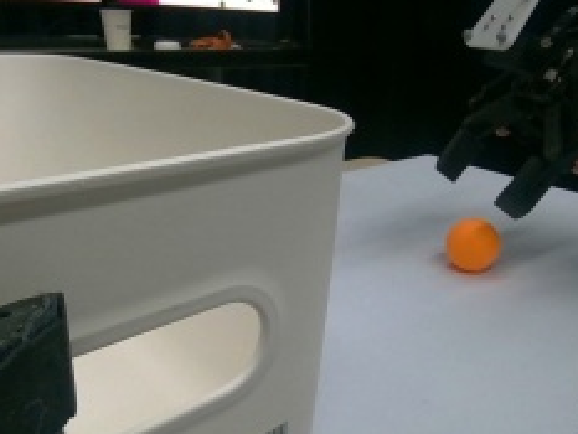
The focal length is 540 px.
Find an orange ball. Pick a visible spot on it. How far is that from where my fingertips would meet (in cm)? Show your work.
Where the fingertips would meet: pixel (328, 313), depth ~ 11.4 cm
Orange ball: pixel (475, 241), depth ~ 39.9 cm
Forward = object depth - fingertip depth = 39.9 - 11.4 = 28.5 cm
Right of the fingertips ~ 13.3 cm
Down from the fingertips ~ -3.4 cm
Distance = sqrt(forward**2 + right**2 + down**2) = sqrt(28.5**2 + 13.3**2 + (-3.4)**2) = 31.6 cm
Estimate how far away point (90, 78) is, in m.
0.280
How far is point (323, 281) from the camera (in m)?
0.162
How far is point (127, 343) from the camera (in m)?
0.309
